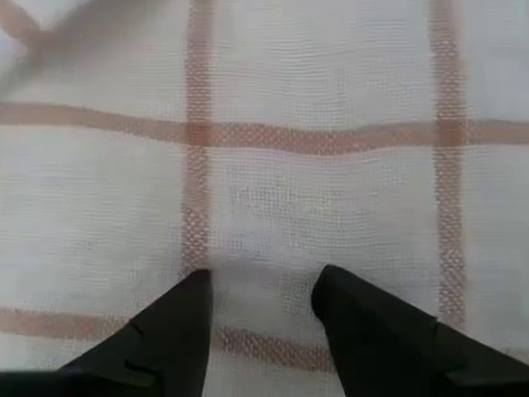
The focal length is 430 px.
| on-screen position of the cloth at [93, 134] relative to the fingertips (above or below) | above |
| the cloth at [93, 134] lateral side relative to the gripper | left |
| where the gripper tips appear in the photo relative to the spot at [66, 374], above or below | above |
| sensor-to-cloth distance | 5 in |
